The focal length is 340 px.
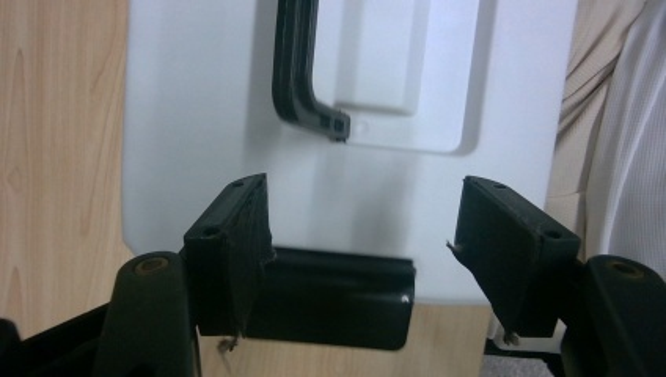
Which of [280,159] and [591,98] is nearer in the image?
[280,159]

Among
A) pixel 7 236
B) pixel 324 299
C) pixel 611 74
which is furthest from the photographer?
pixel 611 74

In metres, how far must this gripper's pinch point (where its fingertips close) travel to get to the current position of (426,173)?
0.040

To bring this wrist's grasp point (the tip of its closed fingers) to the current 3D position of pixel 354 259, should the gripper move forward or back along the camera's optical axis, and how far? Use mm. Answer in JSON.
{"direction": "forward", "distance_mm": 23}

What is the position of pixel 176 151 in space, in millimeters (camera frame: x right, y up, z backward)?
(-63, 15, -136)

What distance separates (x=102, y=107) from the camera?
0.272 meters

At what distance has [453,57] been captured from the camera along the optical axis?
0.135 metres

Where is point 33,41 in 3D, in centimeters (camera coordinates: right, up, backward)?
(-23.5, 11.6, -26.6)

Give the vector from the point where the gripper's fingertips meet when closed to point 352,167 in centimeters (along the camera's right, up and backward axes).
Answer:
(-0.2, 1.6, -2.3)

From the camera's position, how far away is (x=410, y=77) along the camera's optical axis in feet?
0.443

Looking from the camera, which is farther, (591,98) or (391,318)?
(591,98)

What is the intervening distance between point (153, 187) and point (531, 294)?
13.6cm

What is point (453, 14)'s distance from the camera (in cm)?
13.4

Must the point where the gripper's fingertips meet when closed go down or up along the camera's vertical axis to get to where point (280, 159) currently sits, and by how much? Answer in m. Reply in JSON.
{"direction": "up", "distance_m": 0.019}

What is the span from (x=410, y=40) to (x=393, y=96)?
0.023 metres

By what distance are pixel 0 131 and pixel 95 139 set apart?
0.074 metres

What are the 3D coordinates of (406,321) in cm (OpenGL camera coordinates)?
(2.8, -5.1, -13.2)

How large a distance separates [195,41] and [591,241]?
360 millimetres

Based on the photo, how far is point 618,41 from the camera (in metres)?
0.306

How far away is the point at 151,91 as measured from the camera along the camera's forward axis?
13.3 cm

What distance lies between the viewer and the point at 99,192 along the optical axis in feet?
0.913

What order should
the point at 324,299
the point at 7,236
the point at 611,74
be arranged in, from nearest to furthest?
the point at 324,299, the point at 7,236, the point at 611,74

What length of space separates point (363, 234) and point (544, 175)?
7.4 centimetres

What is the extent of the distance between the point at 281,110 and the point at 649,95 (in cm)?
33.8

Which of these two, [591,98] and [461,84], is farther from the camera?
[591,98]

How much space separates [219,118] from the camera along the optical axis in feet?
0.439

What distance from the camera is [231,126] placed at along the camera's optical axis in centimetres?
13.4
